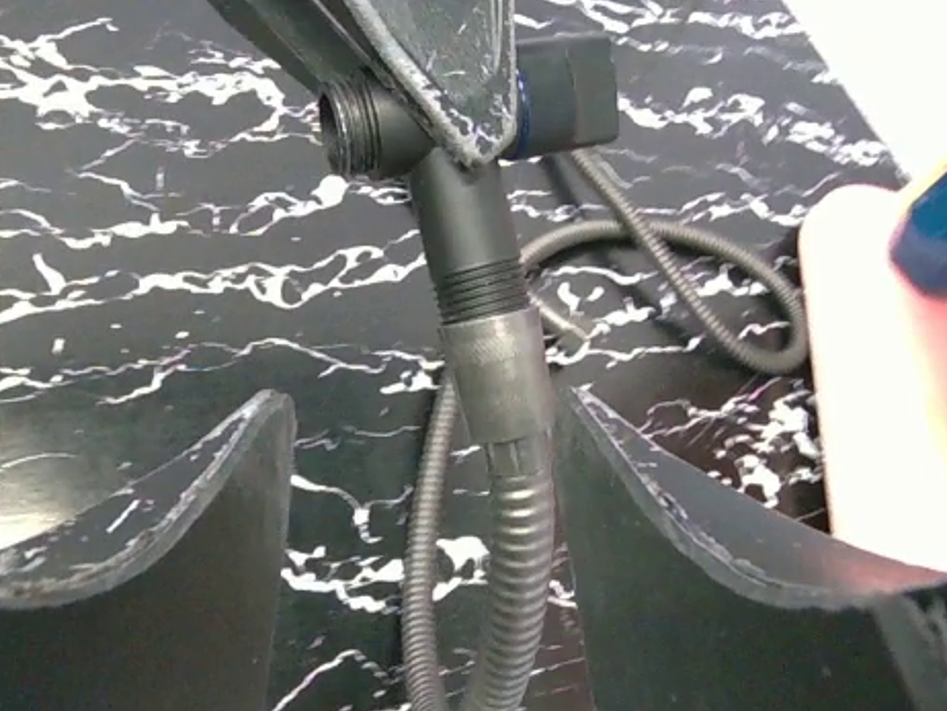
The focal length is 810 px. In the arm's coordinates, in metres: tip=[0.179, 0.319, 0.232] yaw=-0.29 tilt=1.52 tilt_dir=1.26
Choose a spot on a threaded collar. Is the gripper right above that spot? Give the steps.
Threaded collar: pixel (482, 332)
Where the gripper would land: (243, 662)
Offset right in the image ≈ 0.013 m
Offset up in the image ≈ 0.019 m
Image right, in the arm's axes = (cos(yaw), sin(yaw)) = (cos(-0.29), sin(-0.29)) = (0.958, -0.286)
Image up, in the arm's axes = (-sin(yaw), cos(yaw)) = (0.286, 0.958)
Move = offset right · image right + offset up · image up = 0.013 · (0.958, -0.286) + 0.019 · (0.286, 0.958) = (0.018, 0.014) m
Goal = tip + move = (0.179, 0.319) + (0.018, 0.014) = (0.197, 0.333) m
Length of the move = √(0.018² + 0.014²) = 0.023 m
Lined up (within 0.02 m)? 0.023 ≥ 0.02, so no
